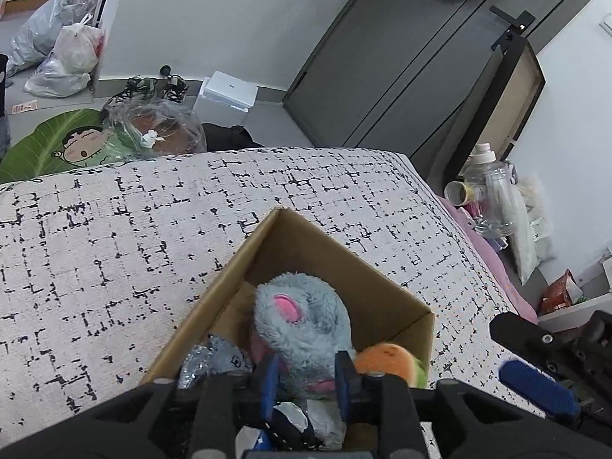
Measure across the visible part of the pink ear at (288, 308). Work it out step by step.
Real span ~ 2.3 cm
Edges: (279, 294), (296, 321)
Span in the image = sqrt((296 - 279)**2 + (321 - 294)**2) = 32 px
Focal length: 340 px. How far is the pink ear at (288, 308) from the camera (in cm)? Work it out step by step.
Depth = focal length * real span / span in the image = 340 * 2.3 / 32 = 24.4 cm
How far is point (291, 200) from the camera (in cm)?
39.5
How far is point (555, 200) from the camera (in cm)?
81.6
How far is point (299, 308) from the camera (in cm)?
24.4
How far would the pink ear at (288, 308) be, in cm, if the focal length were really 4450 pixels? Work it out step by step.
Depth = focal length * real span / span in the image = 4450 * 2.3 / 32 = 319.8 cm
